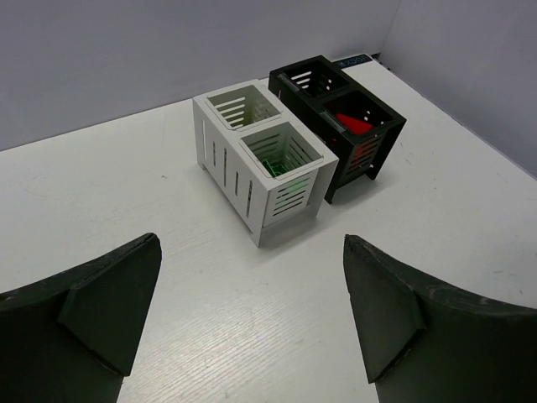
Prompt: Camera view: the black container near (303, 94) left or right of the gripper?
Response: For alignment with the black container near (303, 94), the direction of travel is right.

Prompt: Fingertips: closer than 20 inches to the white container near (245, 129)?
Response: yes

